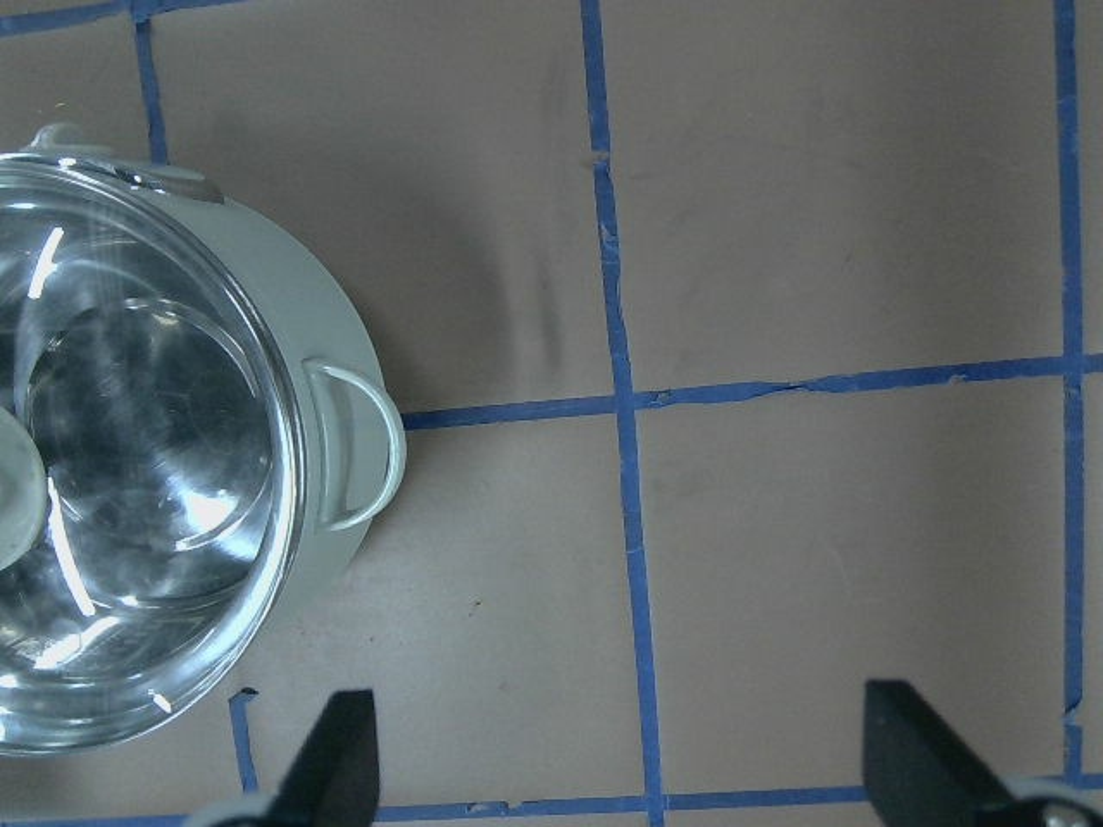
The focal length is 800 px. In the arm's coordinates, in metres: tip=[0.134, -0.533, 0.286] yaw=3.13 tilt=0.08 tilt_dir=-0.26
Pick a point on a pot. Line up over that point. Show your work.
Pot: pixel (338, 369)
Going straight down, the gripper lands at: (620, 481)
Error right in the picture ≈ -0.115 m
Error up in the picture ≈ 0.066 m
Picture right, in the arm's axes = (cos(yaw), sin(yaw)) = (cos(3.13), sin(3.13)) = (-1.000, 0.012)
Picture up, in the arm's axes = (-sin(yaw), cos(yaw)) = (-0.012, -1.000)
Move = error right * picture right + error up * picture up = -0.115 * (-1.000, 0.012) + 0.066 * (-0.012, -1.000) = (0.114, -0.067) m
New position = tip + move = (0.134, -0.533) + (0.114, -0.067) = (0.248, -0.600) m
Length of the move = sqrt(0.114^2 + (-0.067)^2) = 0.132 m
Lined up before moving (within 0.02 m)? 0.132 >= 0.02, so no
